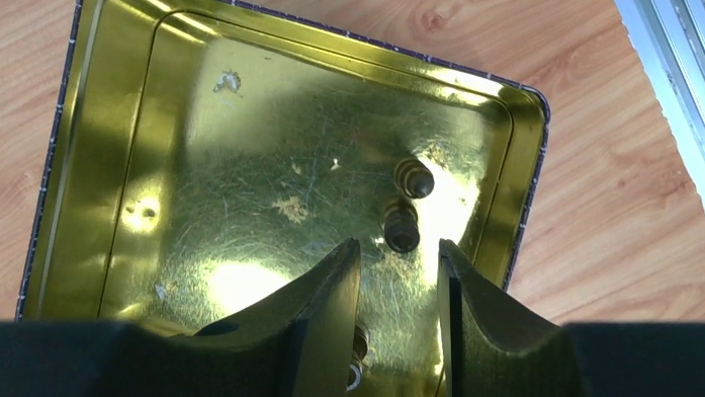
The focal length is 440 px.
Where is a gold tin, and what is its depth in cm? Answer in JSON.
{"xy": [245, 115], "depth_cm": 20.2}
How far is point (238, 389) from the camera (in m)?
0.051
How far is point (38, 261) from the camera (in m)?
0.155
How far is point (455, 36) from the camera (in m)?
0.206
